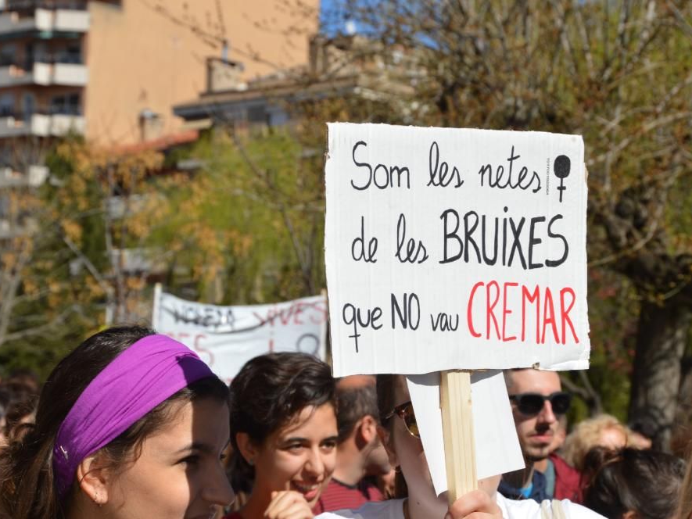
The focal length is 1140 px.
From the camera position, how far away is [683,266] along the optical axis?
9.79 meters

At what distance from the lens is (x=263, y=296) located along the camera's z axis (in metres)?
26.8

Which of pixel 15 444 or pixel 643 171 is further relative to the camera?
pixel 643 171

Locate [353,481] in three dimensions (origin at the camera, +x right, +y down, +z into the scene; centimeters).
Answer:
(3, 101, 518)

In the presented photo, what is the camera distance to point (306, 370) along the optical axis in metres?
4.28

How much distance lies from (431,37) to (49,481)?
8.00 m

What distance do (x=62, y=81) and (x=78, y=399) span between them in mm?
54317

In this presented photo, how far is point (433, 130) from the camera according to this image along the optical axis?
8.42ft

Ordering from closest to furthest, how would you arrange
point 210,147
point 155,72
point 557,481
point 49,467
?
point 49,467, point 557,481, point 210,147, point 155,72

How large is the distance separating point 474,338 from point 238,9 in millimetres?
49068

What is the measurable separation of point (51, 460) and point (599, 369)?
20140mm

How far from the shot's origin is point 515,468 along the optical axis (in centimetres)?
256

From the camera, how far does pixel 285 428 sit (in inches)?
166

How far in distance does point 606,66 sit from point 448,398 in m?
7.38

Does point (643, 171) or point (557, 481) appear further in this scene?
point (643, 171)

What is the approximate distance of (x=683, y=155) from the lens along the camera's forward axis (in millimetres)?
9272

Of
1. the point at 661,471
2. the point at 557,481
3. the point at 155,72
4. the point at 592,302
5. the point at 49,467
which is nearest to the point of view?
the point at 49,467

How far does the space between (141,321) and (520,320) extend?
136 cm

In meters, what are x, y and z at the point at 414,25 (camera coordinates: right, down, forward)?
(0.61, -2.06, 10.02)

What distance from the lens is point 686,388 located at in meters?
19.5

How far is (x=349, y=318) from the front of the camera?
2469 mm

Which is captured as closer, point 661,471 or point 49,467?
point 49,467

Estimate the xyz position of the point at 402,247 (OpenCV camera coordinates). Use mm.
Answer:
(125, -27, 2528)
